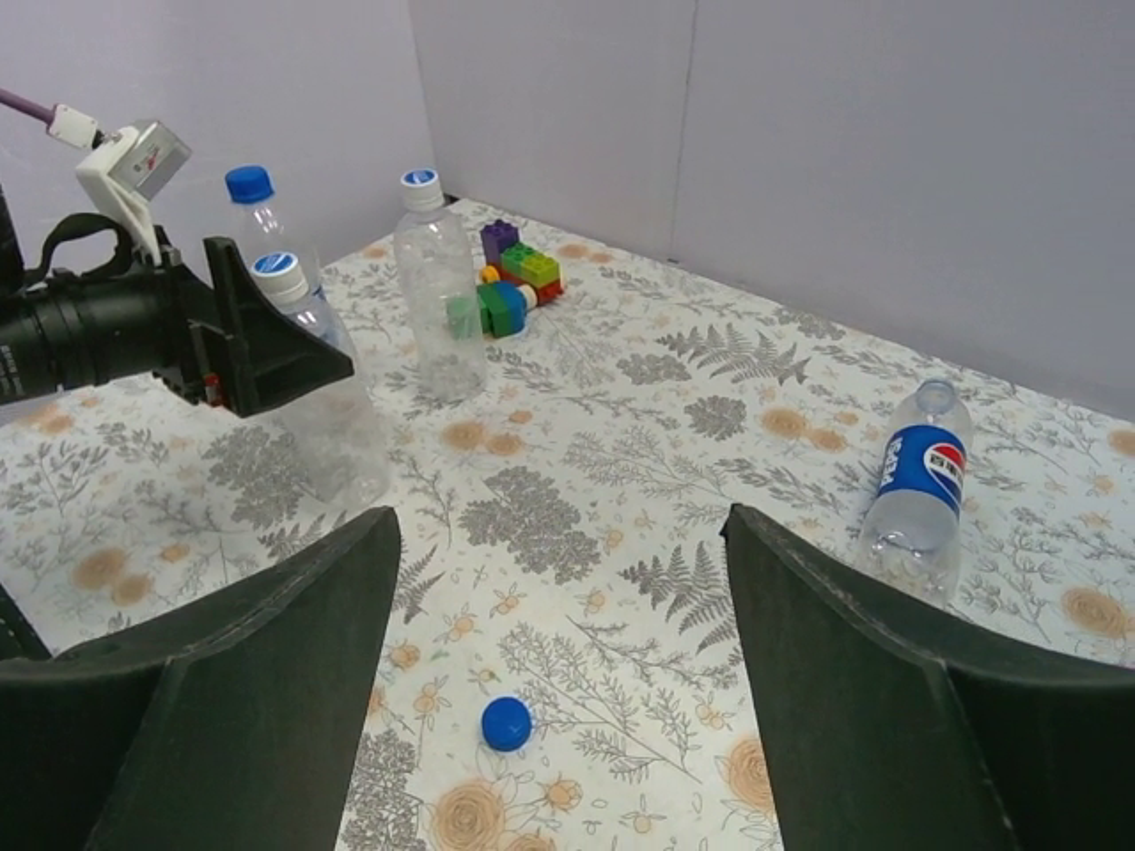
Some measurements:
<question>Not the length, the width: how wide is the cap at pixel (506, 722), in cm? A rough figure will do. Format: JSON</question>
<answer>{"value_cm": 3}</answer>
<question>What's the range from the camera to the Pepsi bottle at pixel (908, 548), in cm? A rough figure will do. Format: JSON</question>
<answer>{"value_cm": 49}</answer>
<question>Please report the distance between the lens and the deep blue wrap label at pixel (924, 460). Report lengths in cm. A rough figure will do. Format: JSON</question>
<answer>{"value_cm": 50}</answer>
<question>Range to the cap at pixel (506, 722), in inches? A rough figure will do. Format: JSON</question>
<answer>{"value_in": 16}</answer>
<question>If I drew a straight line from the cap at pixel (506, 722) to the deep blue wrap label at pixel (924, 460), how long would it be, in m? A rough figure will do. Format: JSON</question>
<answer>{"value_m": 0.34}</answer>
